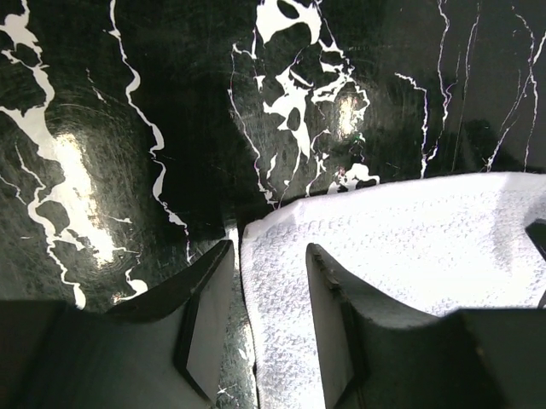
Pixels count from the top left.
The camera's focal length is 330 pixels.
lateral correction for the towel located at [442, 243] = right
fingertip plane to the towel (m) = 0.033
